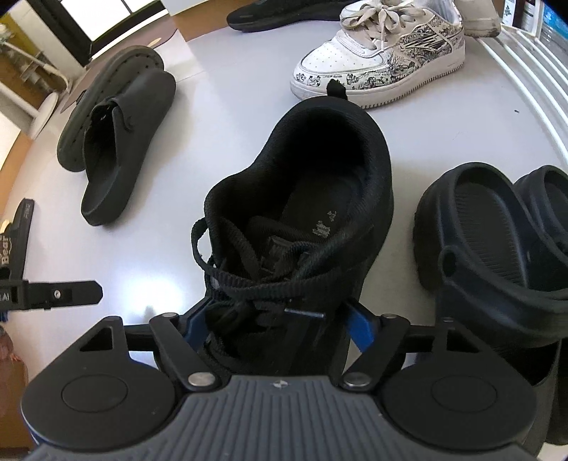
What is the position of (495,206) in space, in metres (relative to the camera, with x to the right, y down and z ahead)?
(0.170, -0.026, 0.157)

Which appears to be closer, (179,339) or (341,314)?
(179,339)

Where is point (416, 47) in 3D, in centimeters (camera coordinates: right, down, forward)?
(16.4, -23.1, 22.2)

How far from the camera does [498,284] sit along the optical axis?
0.098m

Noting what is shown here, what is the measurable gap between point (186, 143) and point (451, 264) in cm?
33.3

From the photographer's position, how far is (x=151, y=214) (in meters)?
0.296

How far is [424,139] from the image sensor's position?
0.244 metres

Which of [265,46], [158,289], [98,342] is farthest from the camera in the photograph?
[265,46]

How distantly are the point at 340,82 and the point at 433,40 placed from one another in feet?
0.487

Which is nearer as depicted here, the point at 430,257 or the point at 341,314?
the point at 341,314

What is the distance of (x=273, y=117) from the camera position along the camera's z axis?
0.303 metres

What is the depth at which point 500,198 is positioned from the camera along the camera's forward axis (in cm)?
15.8

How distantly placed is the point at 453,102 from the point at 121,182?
44.4 centimetres

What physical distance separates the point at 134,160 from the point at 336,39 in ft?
1.012

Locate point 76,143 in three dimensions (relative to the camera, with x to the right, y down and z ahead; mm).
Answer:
(-355, -167, 336)

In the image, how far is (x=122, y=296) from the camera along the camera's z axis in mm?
265

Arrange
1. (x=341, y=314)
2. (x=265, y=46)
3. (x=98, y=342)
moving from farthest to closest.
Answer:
(x=265, y=46)
(x=341, y=314)
(x=98, y=342)

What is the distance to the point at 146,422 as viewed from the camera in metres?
0.038

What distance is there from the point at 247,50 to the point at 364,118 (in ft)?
1.305

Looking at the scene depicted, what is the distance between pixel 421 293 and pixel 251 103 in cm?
30.7

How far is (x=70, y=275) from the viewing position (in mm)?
307

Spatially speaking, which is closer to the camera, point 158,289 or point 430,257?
point 430,257

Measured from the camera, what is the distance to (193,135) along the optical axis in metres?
0.329
